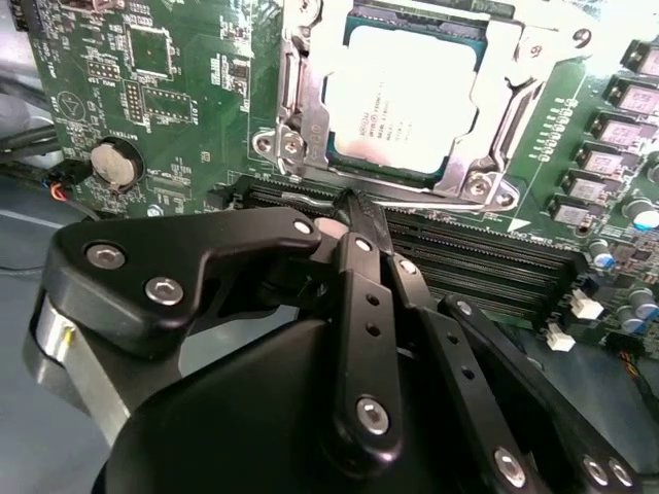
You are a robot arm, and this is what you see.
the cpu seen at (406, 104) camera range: 0.13 meters
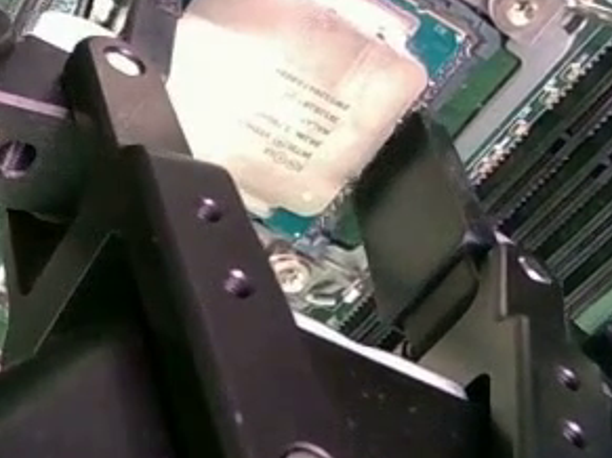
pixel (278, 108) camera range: 0.15 meters
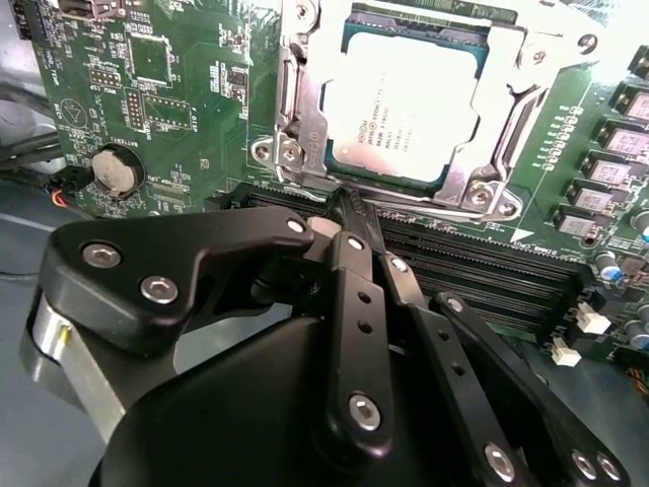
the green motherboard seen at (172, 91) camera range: 0.15 meters
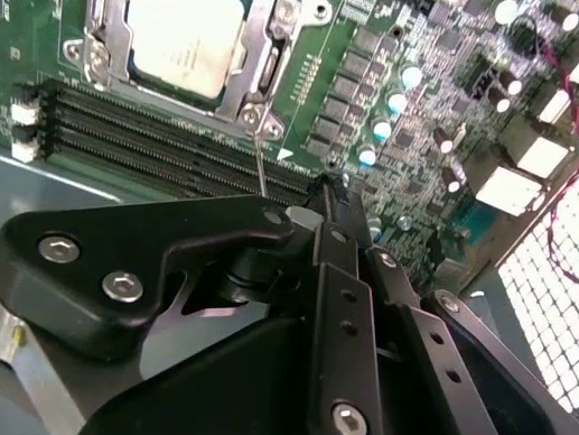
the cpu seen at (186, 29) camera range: 0.18 meters
